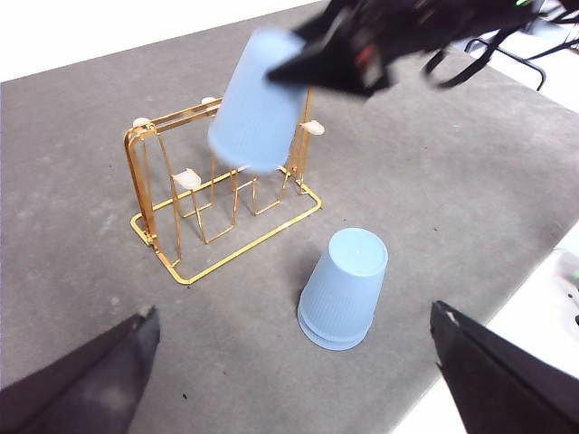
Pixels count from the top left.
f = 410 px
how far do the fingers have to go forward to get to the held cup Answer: 21.6 centimeters.
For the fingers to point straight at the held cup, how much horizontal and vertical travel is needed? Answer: You'd go 3.2 centimeters left and 4.5 centimeters up.
